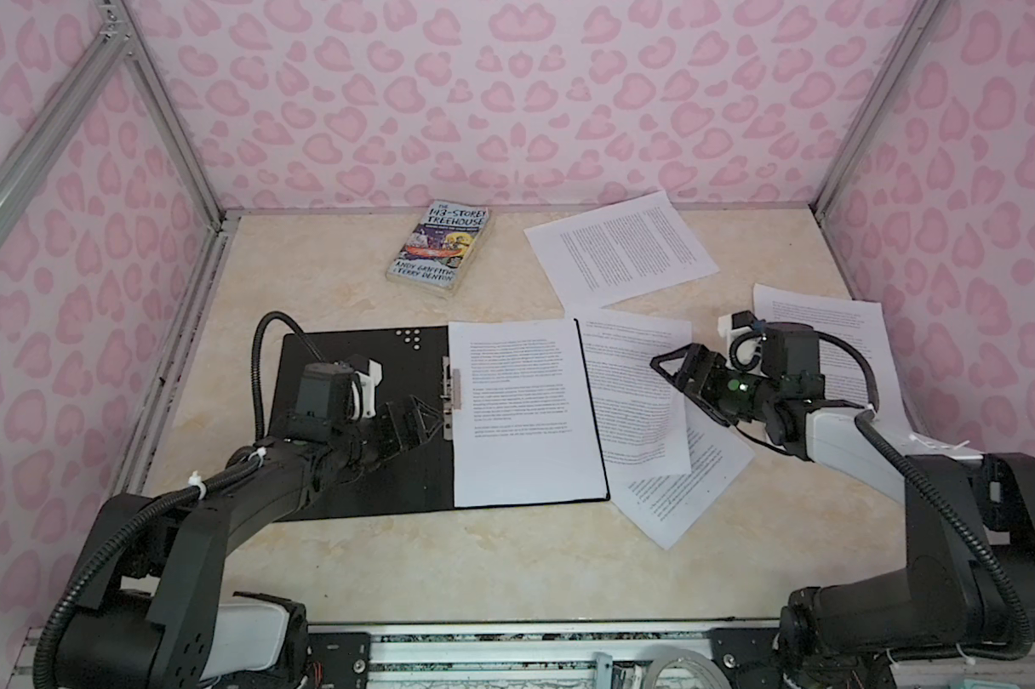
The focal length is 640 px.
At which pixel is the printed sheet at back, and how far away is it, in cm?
(634, 246), 118.1 cm
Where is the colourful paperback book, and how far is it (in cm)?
(435, 252), 113.3 cm
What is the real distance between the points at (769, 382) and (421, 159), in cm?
70.2
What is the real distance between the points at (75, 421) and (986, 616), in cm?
100.7
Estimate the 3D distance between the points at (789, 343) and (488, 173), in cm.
64.4
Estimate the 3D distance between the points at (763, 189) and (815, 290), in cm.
23.5
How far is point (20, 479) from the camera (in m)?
0.773
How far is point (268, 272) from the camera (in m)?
1.155
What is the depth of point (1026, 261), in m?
0.820
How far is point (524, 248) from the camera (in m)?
1.172
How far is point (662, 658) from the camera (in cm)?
71.5
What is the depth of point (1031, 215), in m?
0.822
